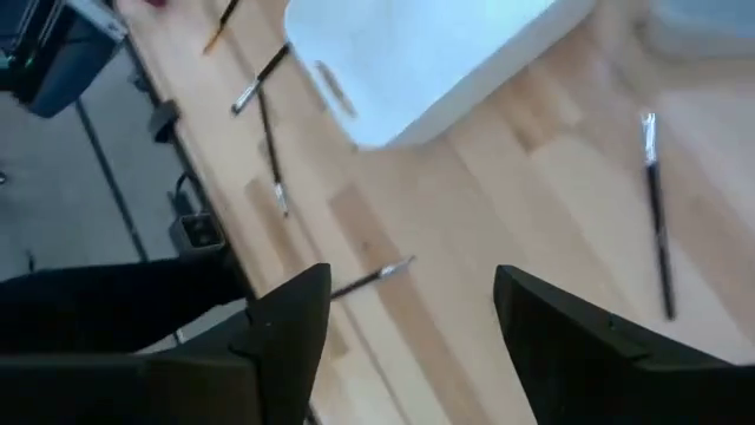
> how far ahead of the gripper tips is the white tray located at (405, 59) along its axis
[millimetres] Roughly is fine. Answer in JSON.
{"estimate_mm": 262}
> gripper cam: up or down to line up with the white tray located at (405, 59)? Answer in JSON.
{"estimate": "up"}
